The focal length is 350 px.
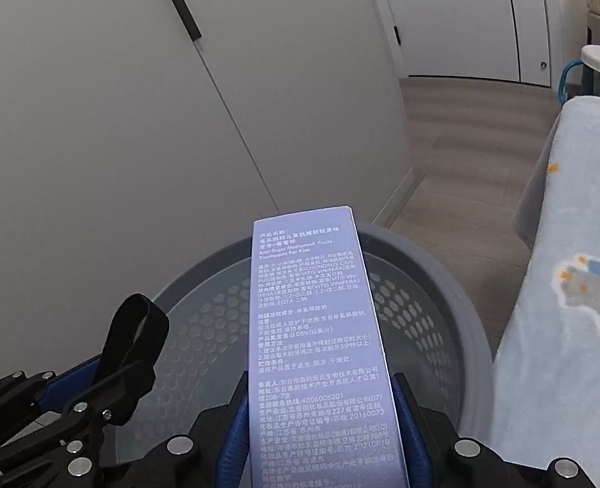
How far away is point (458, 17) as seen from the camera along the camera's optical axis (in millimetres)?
1294

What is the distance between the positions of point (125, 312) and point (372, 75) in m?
0.76

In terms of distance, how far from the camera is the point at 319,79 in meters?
0.62

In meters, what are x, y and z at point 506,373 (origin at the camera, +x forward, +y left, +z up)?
(0.146, -0.106, -0.064)

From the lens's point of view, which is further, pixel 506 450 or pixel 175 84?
pixel 175 84

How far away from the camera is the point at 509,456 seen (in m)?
0.12

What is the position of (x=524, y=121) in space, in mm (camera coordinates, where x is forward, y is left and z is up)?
(1109, -867, 525)

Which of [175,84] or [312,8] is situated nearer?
[175,84]

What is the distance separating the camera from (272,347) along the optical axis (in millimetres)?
108

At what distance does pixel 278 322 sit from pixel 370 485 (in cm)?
6.1

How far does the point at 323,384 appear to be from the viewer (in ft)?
0.32

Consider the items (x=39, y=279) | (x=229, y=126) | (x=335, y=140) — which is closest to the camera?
(x=39, y=279)

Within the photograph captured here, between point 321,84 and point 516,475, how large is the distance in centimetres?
67.6

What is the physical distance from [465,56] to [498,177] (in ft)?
3.08

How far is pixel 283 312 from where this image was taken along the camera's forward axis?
0.385ft

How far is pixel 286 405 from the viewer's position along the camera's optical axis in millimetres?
93

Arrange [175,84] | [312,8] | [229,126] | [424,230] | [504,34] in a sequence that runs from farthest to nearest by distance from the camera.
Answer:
1. [504,34]
2. [424,230]
3. [312,8]
4. [229,126]
5. [175,84]

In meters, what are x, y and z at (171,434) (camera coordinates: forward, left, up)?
(0.253, 0.115, -0.160)

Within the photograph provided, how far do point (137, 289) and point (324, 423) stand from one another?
1.371 feet

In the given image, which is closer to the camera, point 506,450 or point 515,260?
point 506,450

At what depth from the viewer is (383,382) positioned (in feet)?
0.31

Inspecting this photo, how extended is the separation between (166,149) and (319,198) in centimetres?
34.9

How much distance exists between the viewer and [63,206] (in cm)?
33.8
